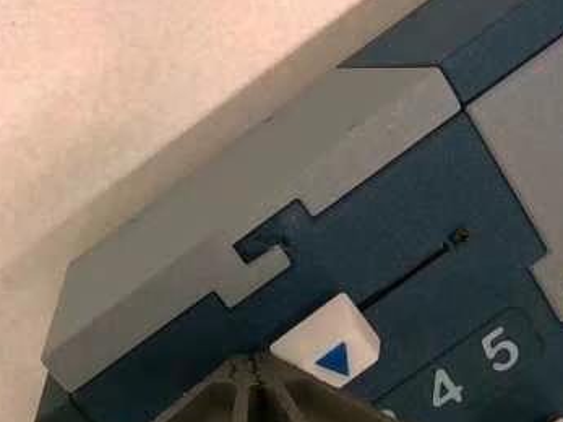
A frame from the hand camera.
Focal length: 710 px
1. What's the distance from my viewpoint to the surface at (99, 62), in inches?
8.3 in
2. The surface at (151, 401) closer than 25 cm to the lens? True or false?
true
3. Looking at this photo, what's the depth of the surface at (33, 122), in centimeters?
21.0 cm
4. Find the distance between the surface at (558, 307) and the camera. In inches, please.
6.2 in
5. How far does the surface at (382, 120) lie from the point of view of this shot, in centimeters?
14.2 cm
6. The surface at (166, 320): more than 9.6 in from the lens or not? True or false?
false
